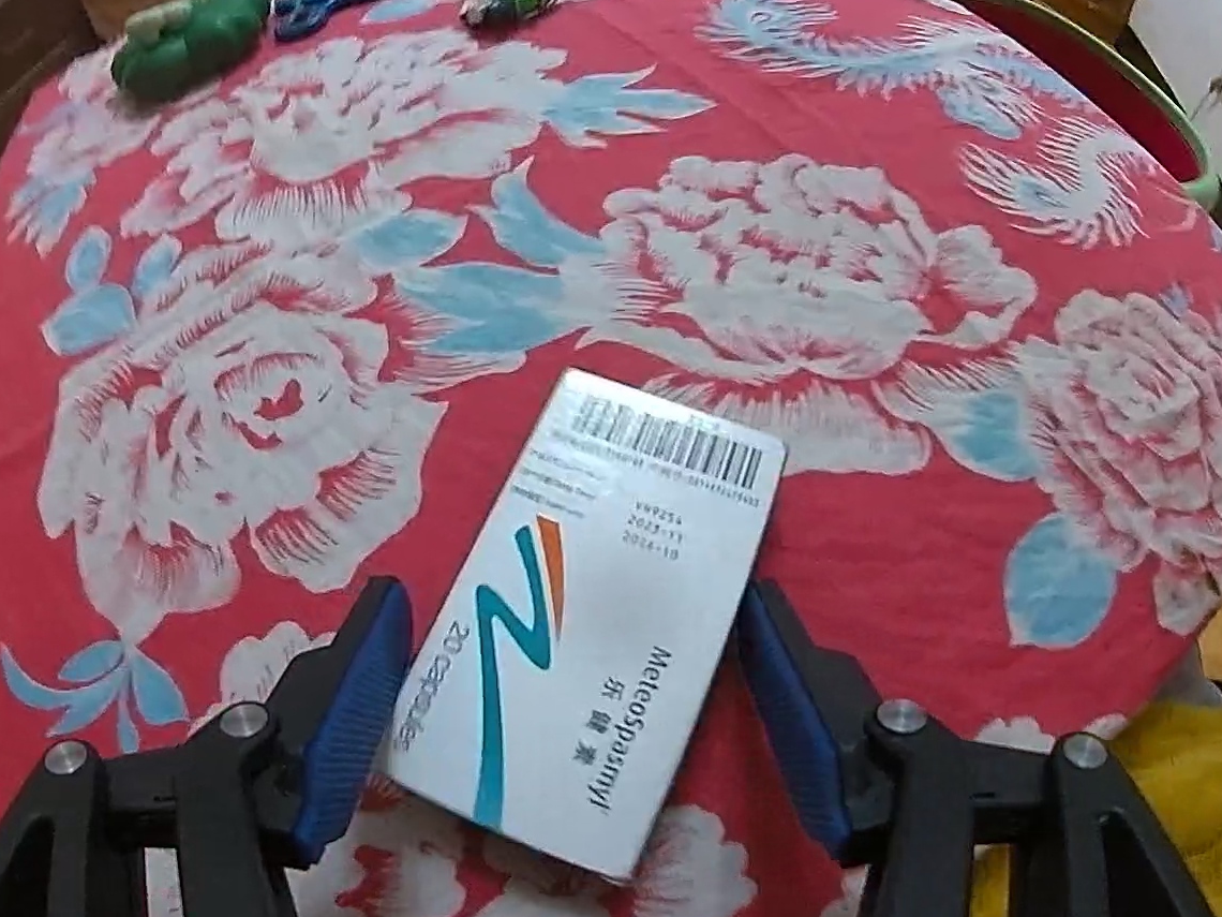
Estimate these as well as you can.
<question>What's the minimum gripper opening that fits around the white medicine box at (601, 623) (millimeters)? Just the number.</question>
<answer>49</answer>
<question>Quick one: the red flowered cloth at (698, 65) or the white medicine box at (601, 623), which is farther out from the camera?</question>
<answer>red flowered cloth</answer>
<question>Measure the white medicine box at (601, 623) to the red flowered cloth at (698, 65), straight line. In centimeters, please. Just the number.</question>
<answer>21.8</answer>
